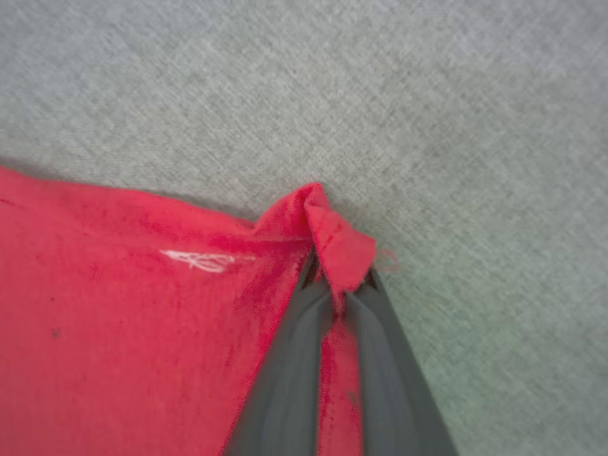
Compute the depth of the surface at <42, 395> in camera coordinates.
Around 109 mm

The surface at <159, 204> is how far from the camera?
Around 96 mm

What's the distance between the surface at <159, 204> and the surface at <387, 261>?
Around 70 mm

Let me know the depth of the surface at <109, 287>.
Around 102 mm

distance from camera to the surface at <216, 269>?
Around 97 mm

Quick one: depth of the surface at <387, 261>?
Around 93 mm

